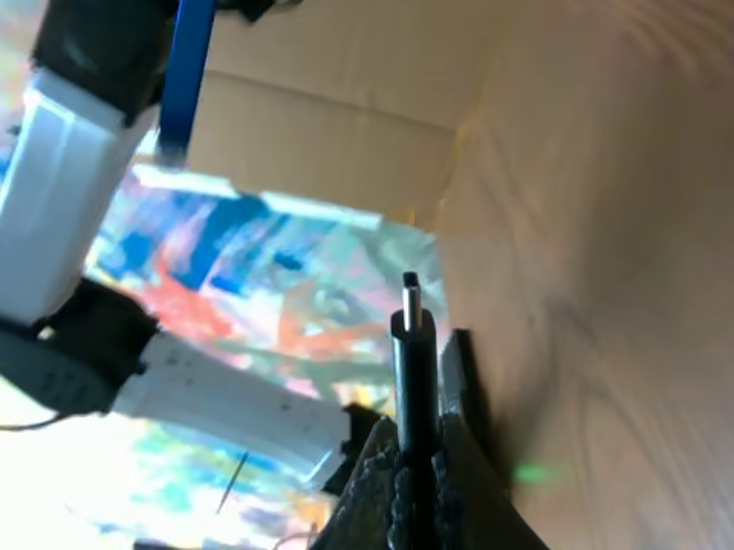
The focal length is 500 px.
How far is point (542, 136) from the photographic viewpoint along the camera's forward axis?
53.1 cm

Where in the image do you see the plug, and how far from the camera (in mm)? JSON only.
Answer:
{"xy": [410, 359], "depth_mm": 89}

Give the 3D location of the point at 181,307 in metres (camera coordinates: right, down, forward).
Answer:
(-0.423, 0.076, 1.174)

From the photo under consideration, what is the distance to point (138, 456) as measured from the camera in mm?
1626

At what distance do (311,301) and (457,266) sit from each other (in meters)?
0.480

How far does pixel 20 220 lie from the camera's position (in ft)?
1.077

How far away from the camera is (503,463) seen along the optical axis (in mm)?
483

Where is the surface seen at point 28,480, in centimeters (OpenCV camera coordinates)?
(-111.0, 67.8, 171.4)

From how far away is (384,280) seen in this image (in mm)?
1110

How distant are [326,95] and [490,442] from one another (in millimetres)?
616

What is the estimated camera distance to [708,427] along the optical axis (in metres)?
0.248

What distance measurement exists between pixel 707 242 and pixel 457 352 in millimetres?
393

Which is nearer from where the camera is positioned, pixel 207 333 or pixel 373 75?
pixel 373 75

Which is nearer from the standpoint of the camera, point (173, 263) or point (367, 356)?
point (173, 263)

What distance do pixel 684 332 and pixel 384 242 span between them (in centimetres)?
79.0

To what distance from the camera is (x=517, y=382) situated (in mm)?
483

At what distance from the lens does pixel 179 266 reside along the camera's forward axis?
1.103 m

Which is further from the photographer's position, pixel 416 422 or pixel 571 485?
pixel 571 485
